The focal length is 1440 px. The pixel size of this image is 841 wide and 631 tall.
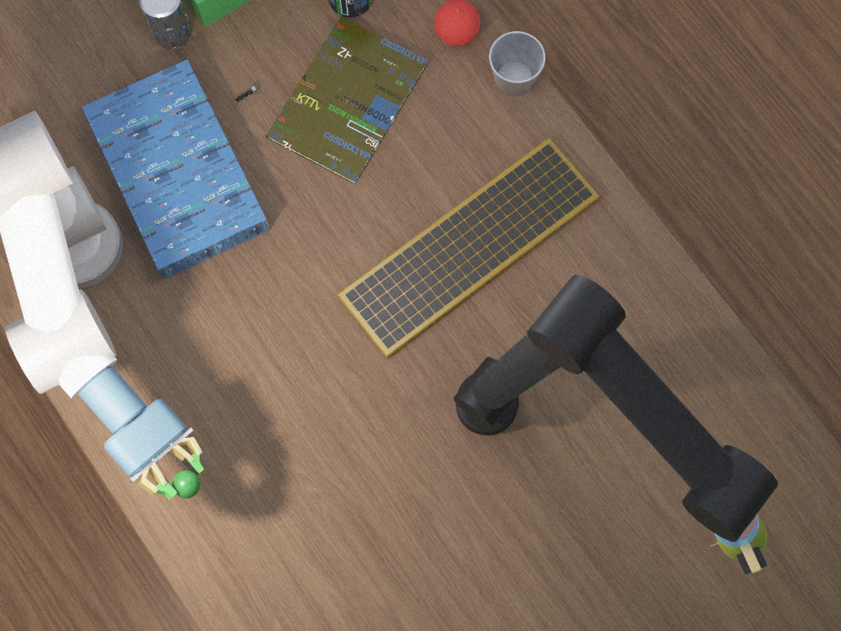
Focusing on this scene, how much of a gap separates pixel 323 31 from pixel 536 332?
3.475ft

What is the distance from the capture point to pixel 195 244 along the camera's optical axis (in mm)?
2272

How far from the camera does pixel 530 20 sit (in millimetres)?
3296

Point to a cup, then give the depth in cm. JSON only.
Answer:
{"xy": [517, 62], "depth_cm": 240.2}

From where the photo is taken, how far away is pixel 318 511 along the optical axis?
2211 mm

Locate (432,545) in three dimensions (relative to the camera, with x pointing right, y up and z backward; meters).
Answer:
(0.018, -0.350, -2.195)

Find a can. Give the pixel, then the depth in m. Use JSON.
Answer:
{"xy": [167, 22], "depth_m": 2.325}

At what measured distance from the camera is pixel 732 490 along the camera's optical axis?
158.3 centimetres

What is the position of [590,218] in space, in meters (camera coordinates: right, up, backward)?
(0.274, 0.157, -2.333)

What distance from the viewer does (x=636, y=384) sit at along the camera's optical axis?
155.1 centimetres

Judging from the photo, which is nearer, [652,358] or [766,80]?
[652,358]

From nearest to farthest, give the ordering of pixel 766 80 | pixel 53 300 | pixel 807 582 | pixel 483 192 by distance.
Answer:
pixel 53 300
pixel 807 582
pixel 483 192
pixel 766 80

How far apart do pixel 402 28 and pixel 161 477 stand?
0.89m

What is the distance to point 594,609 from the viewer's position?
216.8 centimetres

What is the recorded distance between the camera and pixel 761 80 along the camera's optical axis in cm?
325.1

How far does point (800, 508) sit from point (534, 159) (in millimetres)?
689

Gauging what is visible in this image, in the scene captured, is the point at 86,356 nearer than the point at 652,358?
Yes

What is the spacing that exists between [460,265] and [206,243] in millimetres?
403

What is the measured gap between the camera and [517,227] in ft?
7.59
